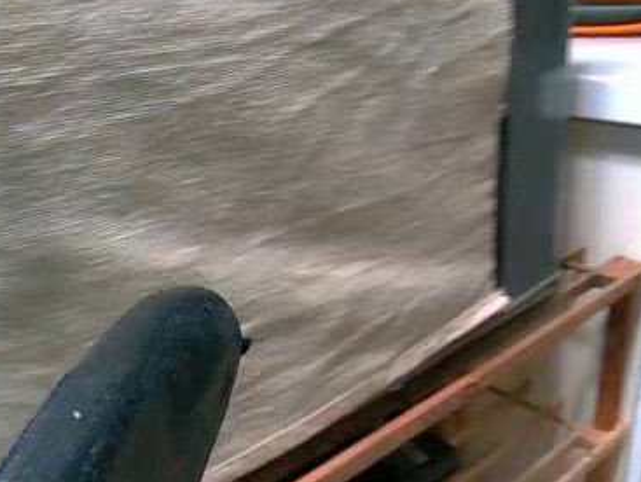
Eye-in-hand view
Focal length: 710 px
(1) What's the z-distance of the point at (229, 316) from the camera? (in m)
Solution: 0.103
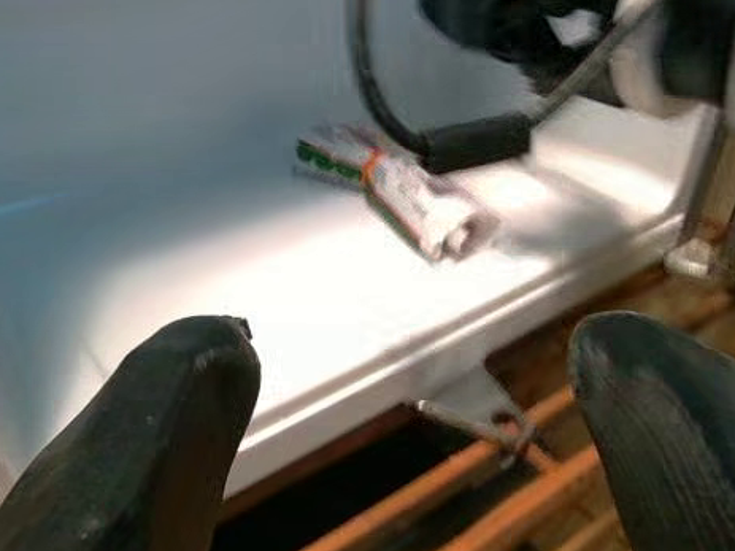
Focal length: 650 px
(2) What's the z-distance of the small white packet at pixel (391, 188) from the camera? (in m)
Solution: 0.350
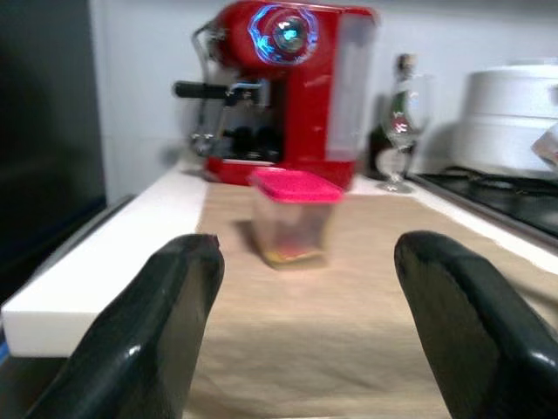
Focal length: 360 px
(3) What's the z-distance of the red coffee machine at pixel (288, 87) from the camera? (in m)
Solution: 0.527
